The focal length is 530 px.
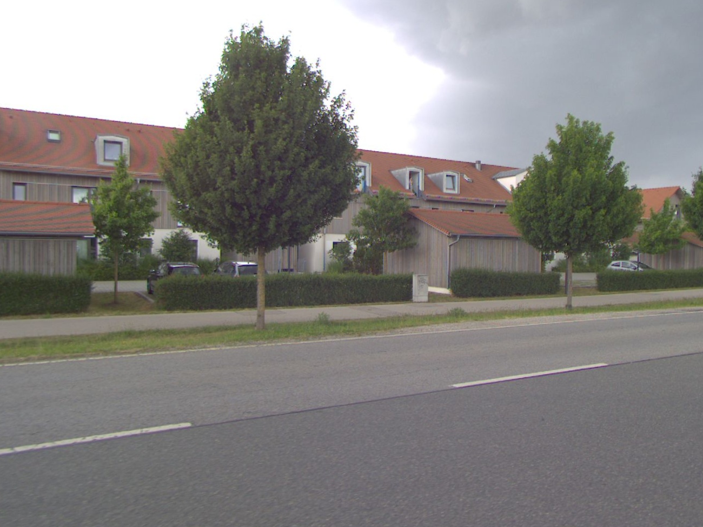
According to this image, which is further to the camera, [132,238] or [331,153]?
[132,238]

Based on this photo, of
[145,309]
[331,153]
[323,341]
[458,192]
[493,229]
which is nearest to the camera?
[323,341]

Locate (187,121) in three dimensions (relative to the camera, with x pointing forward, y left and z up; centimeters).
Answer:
(1243, 386, 321)

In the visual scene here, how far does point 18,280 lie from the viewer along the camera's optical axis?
52.1 feet

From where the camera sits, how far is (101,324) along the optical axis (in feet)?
45.8

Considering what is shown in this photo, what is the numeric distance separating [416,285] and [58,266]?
13502mm

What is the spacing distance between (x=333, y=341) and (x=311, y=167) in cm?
433

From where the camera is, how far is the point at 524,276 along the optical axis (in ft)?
87.8

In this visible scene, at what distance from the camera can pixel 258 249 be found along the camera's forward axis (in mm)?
13740

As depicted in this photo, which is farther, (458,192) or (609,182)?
(458,192)

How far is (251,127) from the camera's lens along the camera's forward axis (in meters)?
11.1

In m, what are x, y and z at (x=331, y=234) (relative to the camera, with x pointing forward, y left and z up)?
(39.19, 1.51, 2.04)

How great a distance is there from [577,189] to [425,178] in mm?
27101

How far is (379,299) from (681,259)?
29.8 m

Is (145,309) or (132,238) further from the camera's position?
(132,238)

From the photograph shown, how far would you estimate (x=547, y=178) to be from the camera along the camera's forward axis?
1855cm

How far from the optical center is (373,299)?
2124cm

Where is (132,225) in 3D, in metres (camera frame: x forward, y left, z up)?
(20.44, 8.43, 1.41)

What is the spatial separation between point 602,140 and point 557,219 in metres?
3.37

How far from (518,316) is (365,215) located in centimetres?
1400

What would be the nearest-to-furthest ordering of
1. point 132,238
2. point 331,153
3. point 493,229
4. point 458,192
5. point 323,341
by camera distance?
point 323,341
point 331,153
point 132,238
point 493,229
point 458,192

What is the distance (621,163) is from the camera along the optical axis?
19.2 metres

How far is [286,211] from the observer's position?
1184 centimetres
